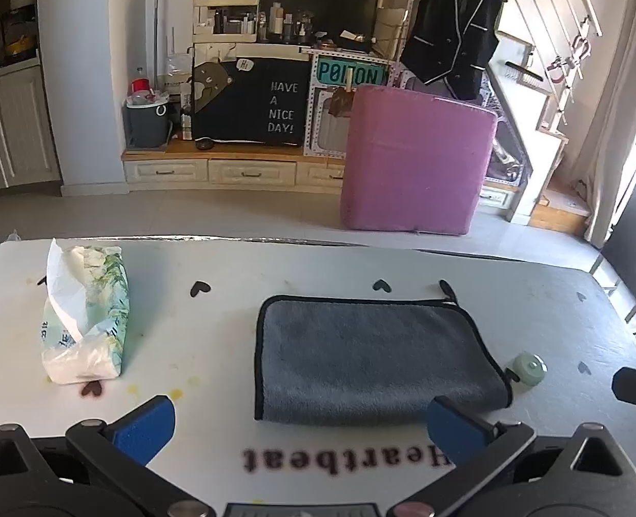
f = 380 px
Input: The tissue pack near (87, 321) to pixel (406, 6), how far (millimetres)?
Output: Approximately 1891 mm.
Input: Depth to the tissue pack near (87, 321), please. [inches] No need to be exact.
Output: Estimated at 14 in.
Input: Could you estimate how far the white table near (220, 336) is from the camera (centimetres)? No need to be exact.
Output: I'd say 44 cm.
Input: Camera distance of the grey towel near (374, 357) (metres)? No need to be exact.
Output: Depth: 0.43 m.
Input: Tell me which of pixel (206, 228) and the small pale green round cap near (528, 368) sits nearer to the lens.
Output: The small pale green round cap near (528, 368) is closer to the camera.
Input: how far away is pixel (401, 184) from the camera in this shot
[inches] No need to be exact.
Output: It's roughly 73 in from the lens.
